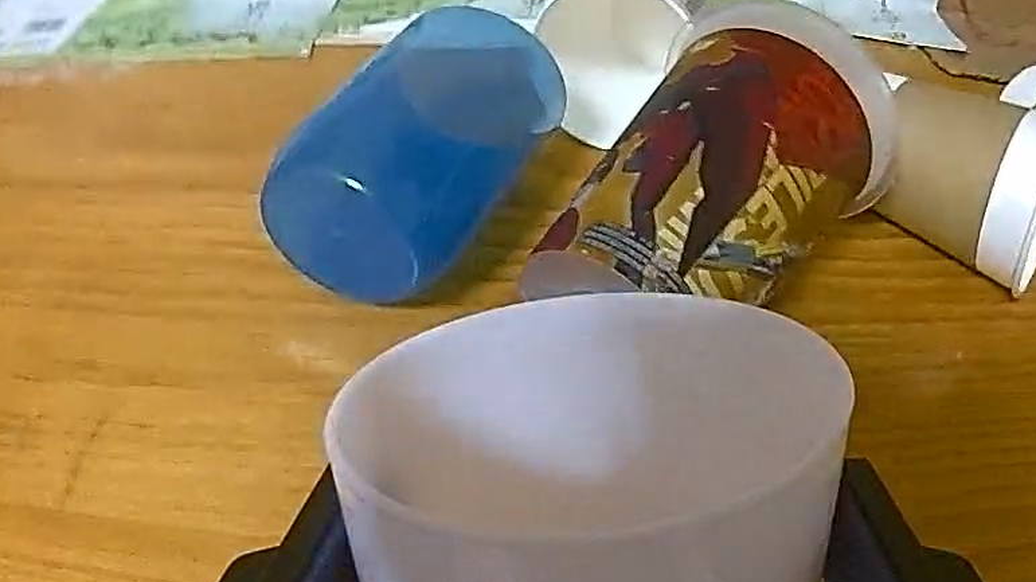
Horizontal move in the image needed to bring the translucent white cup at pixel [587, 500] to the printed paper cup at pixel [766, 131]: right.
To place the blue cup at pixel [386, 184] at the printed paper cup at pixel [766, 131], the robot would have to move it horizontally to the right in the image.
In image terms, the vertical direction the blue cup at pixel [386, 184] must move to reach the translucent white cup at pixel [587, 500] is down.
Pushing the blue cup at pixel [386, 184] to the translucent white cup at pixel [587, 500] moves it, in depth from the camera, closer
